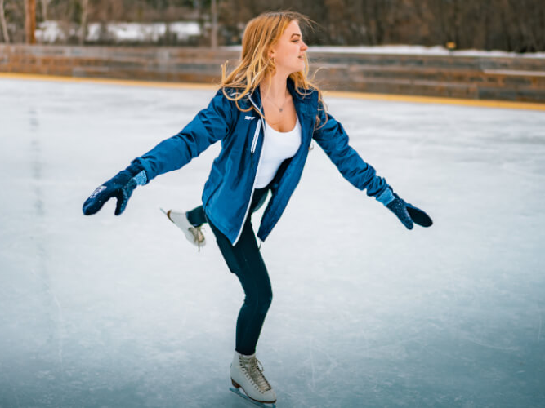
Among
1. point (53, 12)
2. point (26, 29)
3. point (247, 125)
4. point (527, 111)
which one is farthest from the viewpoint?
point (53, 12)

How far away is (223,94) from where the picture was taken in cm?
231

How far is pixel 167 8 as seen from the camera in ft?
70.0

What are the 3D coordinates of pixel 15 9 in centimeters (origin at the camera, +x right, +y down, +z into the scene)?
(-830, -628, 2277)

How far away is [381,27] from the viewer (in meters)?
17.0

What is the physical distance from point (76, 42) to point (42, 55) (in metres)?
6.34

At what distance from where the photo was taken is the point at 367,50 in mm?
16948

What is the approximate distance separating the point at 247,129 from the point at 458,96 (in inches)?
411

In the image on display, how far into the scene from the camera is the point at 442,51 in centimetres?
1579

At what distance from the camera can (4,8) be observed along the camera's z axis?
22968mm

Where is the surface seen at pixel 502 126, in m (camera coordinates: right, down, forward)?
(3.06, -1.02, 9.44)

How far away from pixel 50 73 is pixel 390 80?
25.1 ft

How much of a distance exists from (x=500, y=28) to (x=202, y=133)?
14029 millimetres

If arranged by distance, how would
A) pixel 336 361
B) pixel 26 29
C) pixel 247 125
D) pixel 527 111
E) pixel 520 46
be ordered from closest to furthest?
pixel 247 125, pixel 336 361, pixel 527 111, pixel 520 46, pixel 26 29

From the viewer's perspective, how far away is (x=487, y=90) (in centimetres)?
1187

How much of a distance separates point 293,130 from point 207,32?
1837 cm

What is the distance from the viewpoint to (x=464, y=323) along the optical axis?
3.16m

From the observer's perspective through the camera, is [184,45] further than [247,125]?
Yes

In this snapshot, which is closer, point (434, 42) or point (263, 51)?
point (263, 51)

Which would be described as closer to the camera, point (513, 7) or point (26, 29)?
point (513, 7)

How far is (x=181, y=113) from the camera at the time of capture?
10.3m

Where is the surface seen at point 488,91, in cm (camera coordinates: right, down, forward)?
(360, -187, 1186)

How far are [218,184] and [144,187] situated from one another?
3466 millimetres
